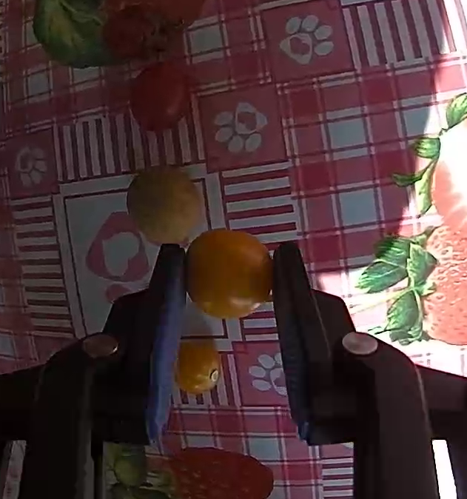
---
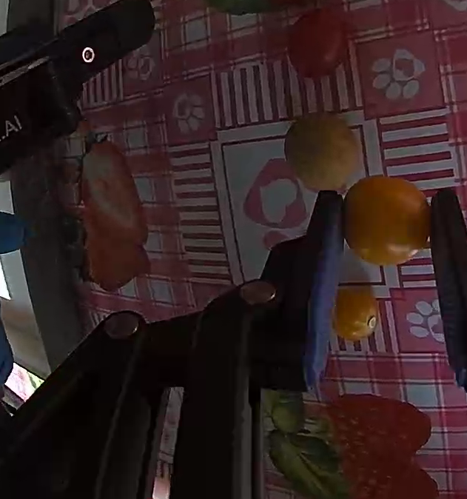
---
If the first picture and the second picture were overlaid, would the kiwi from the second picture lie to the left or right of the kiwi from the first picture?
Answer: right
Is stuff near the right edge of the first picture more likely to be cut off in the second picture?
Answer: yes
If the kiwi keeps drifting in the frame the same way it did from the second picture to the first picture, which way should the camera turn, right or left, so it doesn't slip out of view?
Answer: left
